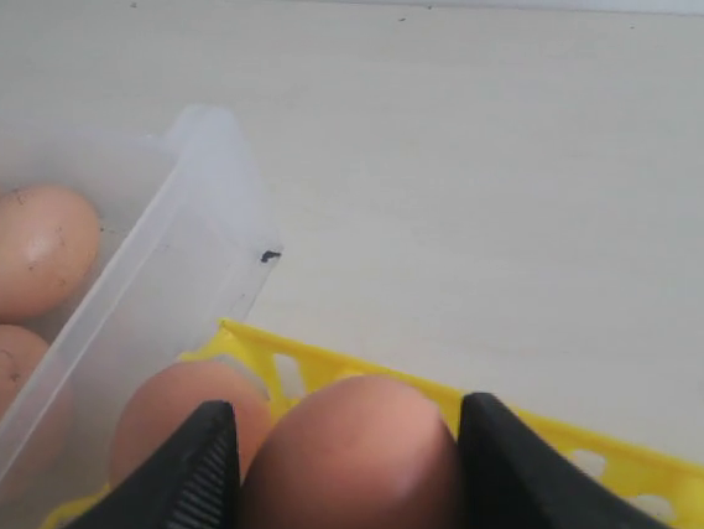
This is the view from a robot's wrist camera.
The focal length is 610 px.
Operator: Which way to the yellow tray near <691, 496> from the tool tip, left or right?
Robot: Right.
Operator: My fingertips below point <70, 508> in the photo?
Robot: No.
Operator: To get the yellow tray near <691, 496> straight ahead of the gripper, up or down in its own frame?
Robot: Down.
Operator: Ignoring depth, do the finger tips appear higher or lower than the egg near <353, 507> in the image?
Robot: Higher.
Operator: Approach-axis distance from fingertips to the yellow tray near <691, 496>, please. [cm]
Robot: 2.4cm.
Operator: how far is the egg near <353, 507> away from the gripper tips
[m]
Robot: 0.028m.
